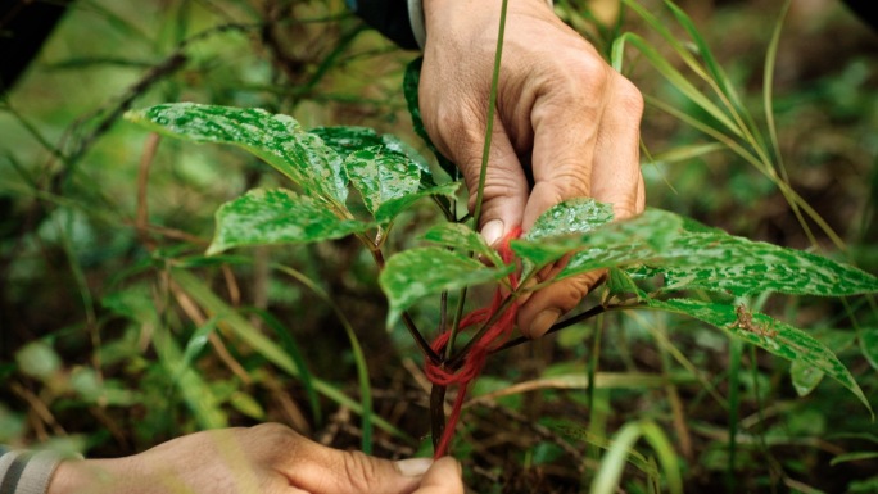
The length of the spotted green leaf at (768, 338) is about eleven centimetres.
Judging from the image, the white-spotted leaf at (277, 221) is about six centimetres long.
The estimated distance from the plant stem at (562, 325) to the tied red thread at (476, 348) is four centimetres.
